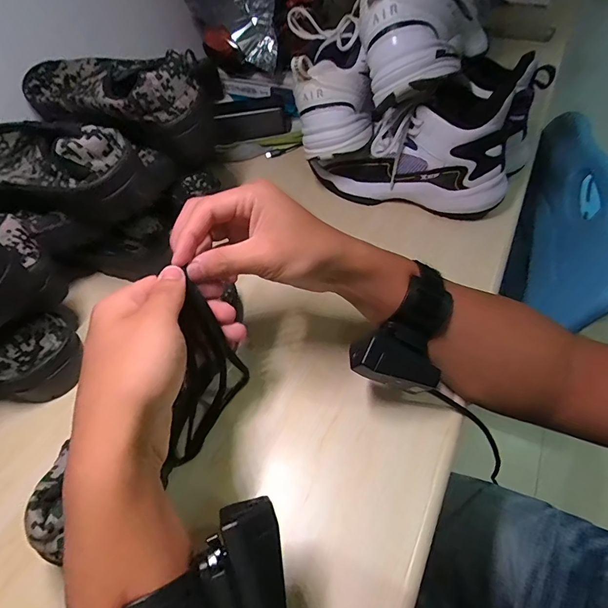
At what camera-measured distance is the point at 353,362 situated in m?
0.30

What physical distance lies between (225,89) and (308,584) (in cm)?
77.8

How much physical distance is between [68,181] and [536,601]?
62.1cm

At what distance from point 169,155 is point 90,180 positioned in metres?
0.15

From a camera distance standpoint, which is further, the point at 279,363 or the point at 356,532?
the point at 279,363

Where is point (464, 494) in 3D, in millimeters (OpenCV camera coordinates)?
(203, 241, 491)

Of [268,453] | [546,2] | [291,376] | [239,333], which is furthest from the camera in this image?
[546,2]

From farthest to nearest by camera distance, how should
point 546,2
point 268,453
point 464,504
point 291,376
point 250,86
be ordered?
point 546,2
point 250,86
point 464,504
point 291,376
point 268,453

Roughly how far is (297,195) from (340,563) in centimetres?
47.7

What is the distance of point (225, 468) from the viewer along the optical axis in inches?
12.50

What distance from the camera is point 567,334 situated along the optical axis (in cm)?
31.6

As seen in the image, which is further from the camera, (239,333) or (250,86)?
(250,86)

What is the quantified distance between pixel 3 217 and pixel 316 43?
1.365 feet

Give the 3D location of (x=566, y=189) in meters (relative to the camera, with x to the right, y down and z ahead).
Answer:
(0.401, -0.176, 0.593)

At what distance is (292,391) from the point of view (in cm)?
36.0

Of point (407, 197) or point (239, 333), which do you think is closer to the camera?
point (239, 333)

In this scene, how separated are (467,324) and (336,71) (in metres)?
0.32

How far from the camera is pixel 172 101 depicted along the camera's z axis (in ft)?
1.27

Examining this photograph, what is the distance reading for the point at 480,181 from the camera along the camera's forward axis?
45.5 cm

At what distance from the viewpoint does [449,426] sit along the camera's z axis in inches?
13.02

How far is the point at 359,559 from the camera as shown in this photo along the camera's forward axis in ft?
0.91

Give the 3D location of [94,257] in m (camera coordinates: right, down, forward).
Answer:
(-0.240, -0.053, 0.445)

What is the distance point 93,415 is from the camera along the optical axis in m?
0.18
